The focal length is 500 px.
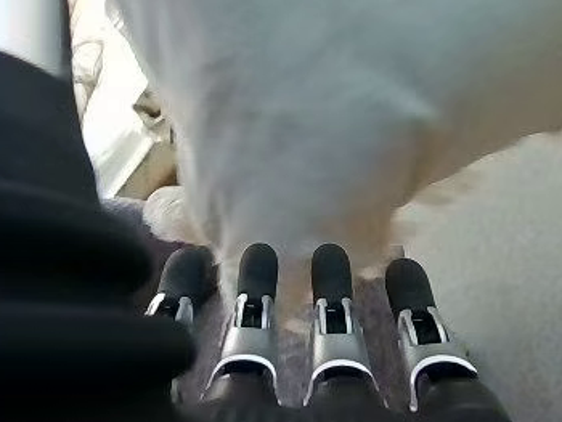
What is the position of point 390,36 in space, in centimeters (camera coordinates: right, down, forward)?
(4.6, -7.3, 20.1)

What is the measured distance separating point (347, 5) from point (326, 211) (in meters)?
0.087

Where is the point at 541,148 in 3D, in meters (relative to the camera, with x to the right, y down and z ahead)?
(0.404, -0.099, 0.775)

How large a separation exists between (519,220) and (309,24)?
67.2 centimetres

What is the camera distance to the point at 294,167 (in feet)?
0.676

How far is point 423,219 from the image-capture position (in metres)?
0.926

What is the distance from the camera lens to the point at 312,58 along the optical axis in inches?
8.08

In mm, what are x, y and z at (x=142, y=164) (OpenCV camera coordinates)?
(-501, -171, 1783)

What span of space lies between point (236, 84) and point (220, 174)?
0.040 metres

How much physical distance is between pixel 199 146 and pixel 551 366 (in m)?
0.637

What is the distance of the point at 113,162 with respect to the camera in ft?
6.042

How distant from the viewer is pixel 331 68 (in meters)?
0.204

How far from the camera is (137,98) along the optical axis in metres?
1.401

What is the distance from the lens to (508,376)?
71.7cm

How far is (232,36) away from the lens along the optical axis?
20.9 centimetres

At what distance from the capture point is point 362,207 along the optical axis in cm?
20.3
